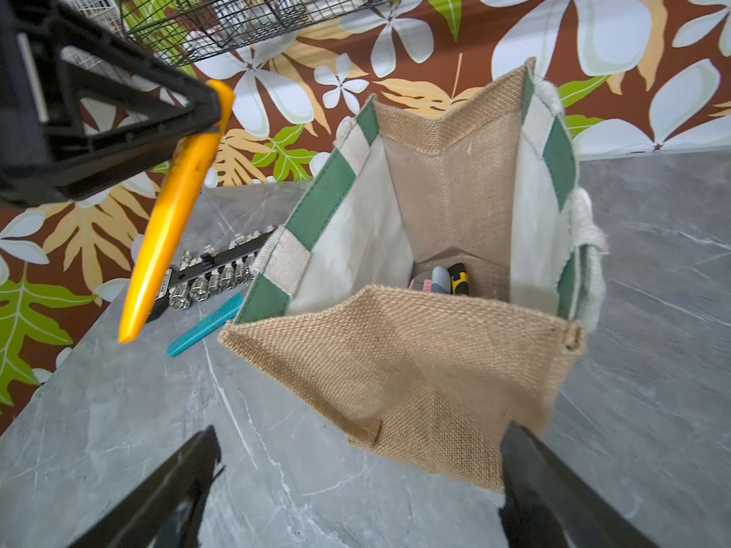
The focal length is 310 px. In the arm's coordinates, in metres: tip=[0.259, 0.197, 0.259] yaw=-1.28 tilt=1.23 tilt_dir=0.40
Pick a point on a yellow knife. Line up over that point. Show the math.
Yellow knife: pixel (170, 221)
Going straight down, the gripper lands at: (435, 537)
Offset right in the image: about -0.090 m
Offset up in the image: about 0.097 m
Image right, in the arm's axes = (cos(yaw), sin(yaw)) = (cos(-1.28), sin(-1.28)) = (0.287, -0.958)
Image up, in the arm's axes = (-sin(yaw), cos(yaw)) = (0.958, 0.287)
Move = offset right * image right + offset up * image up = -0.090 * (0.287, -0.958) + 0.097 * (0.958, 0.287) = (0.067, 0.114) m
Target = tip + move = (0.259, 0.197) + (0.067, 0.114) = (0.326, 0.311) m
Length of the move = sqrt(0.067^2 + 0.114^2) = 0.132 m
Lined up before the move (within 0.02 m)? 0.132 >= 0.02, so no
